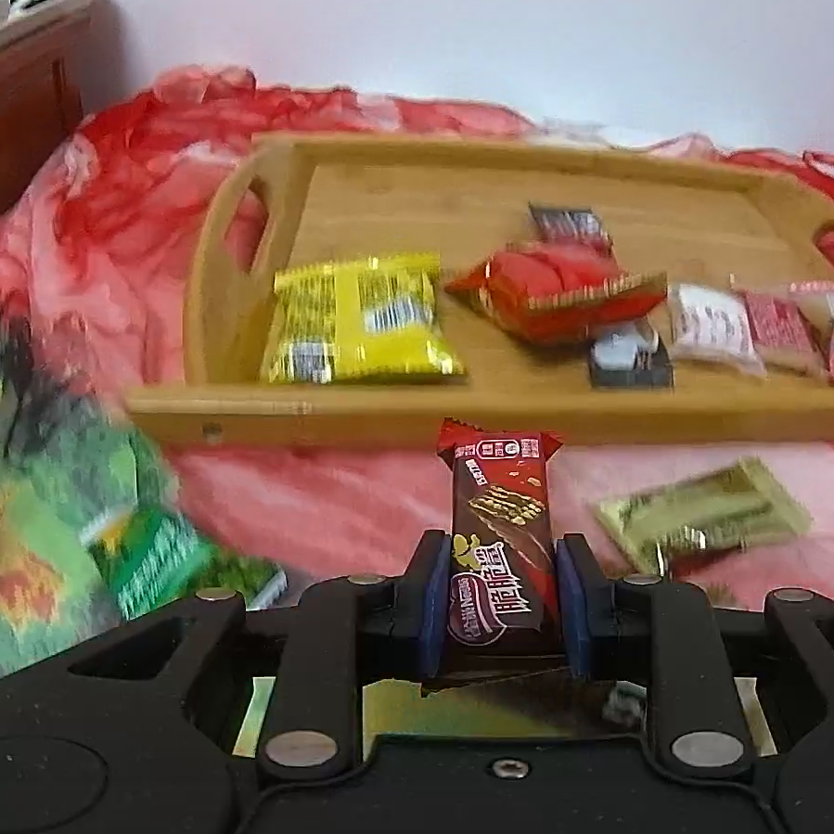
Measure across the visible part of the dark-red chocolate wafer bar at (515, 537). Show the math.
Real span ≈ 1.9 cm
Endpoints: (452, 537), (551, 537)
Apparent span = 551 − 452 = 99 px
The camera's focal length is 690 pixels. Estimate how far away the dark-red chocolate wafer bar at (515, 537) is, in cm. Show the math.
Depth = focal length × real span / apparent span = 690 × 1.9 / 99 = 13.2 cm
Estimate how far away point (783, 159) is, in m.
0.603
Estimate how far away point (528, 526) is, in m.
0.136
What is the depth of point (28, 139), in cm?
44.2
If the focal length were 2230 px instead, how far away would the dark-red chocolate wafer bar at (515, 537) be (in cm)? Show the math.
Depth = focal length × real span / apparent span = 2230 × 1.9 / 99 = 42.8 cm
